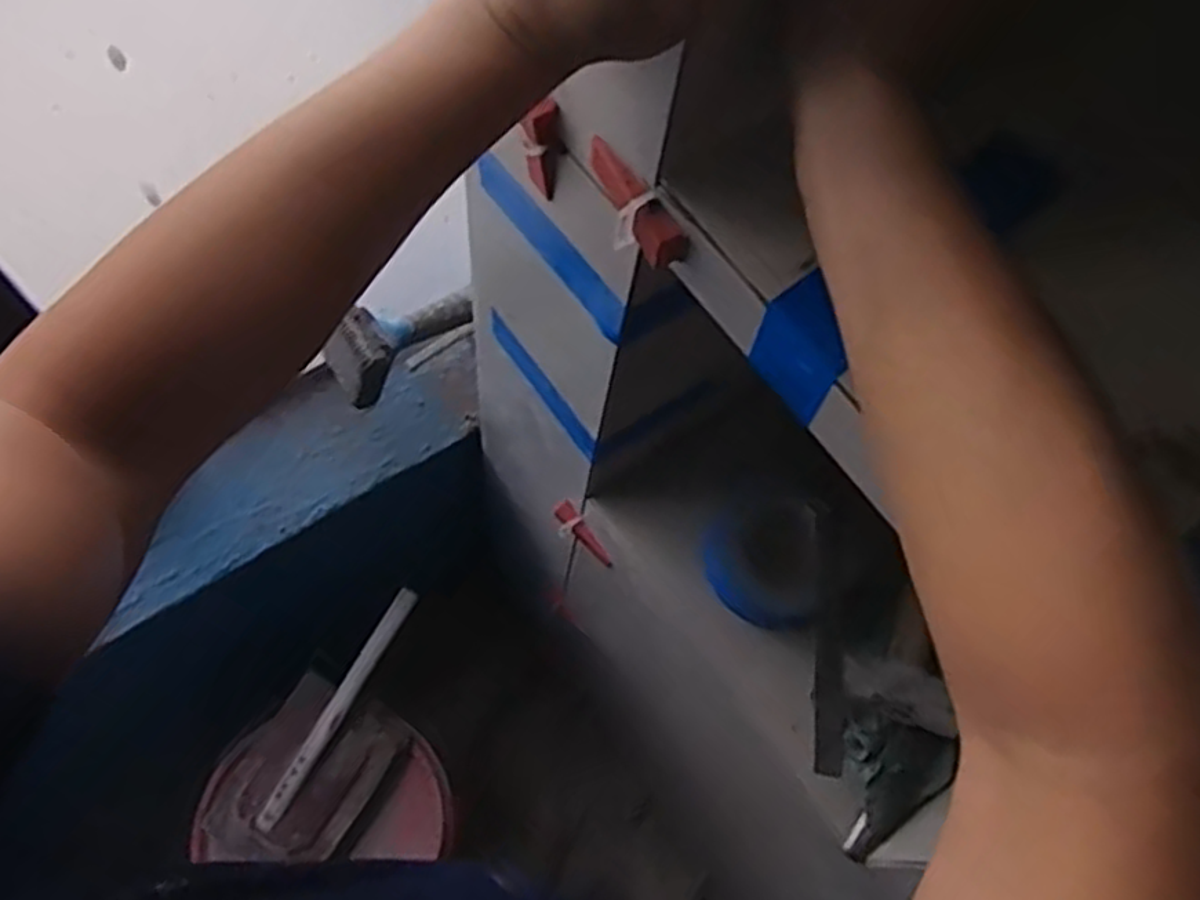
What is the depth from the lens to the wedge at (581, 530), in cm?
83.5
